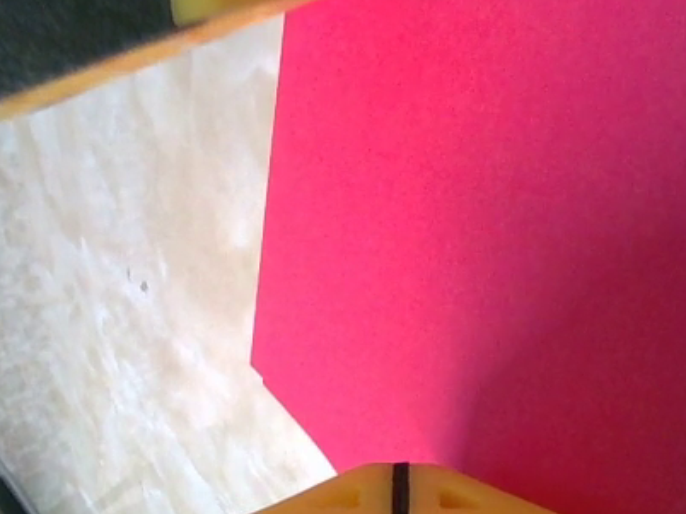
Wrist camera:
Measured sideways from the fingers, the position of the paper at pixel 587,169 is 2.2 cm right.
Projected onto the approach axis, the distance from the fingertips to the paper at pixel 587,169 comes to 0.9 cm.
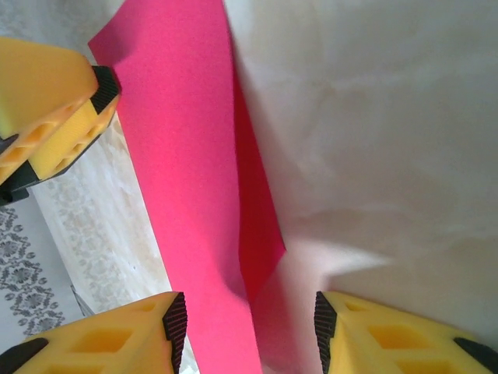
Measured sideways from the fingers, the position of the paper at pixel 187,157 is 2.5 cm left.
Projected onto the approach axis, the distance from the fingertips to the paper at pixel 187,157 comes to 4.7 cm.
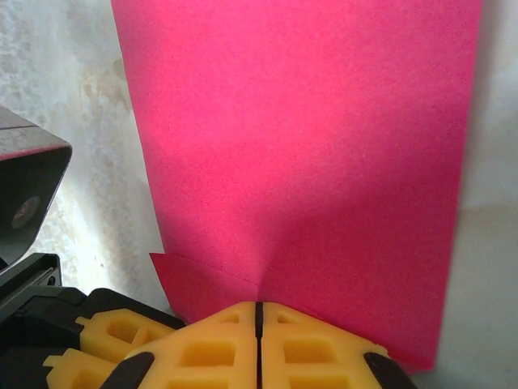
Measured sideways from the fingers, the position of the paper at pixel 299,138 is 0.8 cm right.
